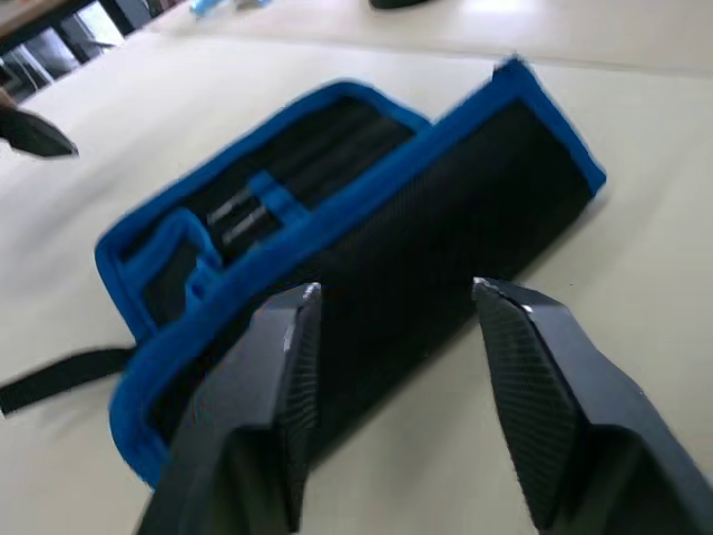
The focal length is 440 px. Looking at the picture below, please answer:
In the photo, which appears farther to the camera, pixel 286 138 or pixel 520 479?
pixel 286 138

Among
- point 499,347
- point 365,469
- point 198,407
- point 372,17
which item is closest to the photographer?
point 198,407

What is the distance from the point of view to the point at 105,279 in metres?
0.210

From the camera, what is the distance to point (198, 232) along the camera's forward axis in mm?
207

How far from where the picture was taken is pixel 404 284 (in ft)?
0.470

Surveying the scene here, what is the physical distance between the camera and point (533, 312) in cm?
7.4

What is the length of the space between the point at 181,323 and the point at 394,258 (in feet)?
0.234

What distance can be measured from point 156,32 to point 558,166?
2.200 ft

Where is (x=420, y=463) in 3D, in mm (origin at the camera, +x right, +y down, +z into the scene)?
(18, 55, 122)

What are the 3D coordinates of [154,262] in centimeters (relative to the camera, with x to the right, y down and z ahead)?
(-10.0, -0.2, 21.2)

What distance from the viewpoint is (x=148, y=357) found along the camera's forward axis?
0.436ft

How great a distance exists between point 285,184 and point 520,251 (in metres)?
0.117

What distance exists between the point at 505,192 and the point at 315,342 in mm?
98

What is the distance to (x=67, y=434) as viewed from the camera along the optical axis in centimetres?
18.1

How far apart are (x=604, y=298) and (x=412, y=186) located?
71 mm

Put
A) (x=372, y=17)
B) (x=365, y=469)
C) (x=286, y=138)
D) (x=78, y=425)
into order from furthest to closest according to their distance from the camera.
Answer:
(x=372, y=17)
(x=286, y=138)
(x=78, y=425)
(x=365, y=469)

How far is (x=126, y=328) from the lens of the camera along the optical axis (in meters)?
0.212

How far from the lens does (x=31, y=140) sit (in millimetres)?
277

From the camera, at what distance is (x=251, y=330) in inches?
2.89

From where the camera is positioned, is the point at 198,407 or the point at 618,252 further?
the point at 618,252

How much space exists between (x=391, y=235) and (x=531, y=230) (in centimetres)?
5.1

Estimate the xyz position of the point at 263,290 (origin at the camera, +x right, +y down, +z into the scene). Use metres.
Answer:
(-0.031, 0.008, 0.142)
